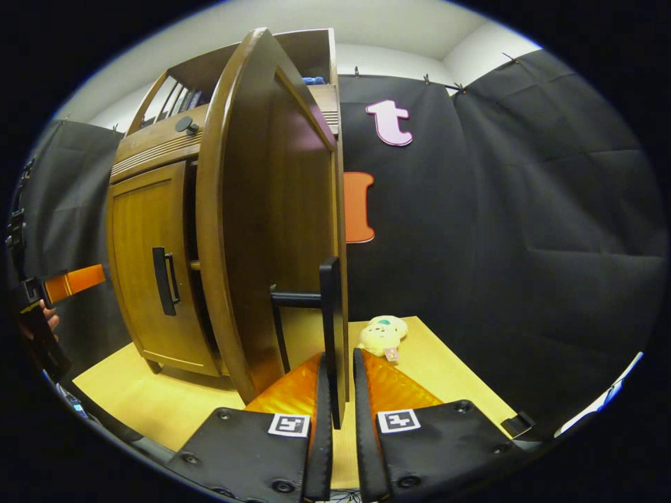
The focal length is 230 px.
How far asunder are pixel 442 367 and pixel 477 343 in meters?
0.505

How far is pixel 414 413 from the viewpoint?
0.059 meters

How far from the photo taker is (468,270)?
89.2 centimetres

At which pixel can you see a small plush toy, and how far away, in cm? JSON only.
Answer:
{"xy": [381, 334], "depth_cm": 64.3}

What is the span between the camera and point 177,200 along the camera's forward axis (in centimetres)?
33.8

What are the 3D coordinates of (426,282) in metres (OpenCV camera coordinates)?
(0.402, 0.154, 0.916)

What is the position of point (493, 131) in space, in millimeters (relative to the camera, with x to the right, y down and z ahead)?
(747, -652, 708)

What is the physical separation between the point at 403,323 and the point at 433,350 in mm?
159

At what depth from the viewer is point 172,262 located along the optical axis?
354mm

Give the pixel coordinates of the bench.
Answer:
(165,399)

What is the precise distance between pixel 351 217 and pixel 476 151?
728 mm

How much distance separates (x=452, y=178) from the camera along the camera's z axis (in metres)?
0.855

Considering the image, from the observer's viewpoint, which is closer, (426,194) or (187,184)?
(187,184)

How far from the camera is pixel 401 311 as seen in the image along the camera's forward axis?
3.083ft

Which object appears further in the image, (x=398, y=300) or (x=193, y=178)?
(x=398, y=300)

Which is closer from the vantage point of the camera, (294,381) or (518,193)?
(294,381)

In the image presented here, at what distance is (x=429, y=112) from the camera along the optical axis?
82.0cm

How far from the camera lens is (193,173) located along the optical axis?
0.359 m

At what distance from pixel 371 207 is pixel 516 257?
0.659 m
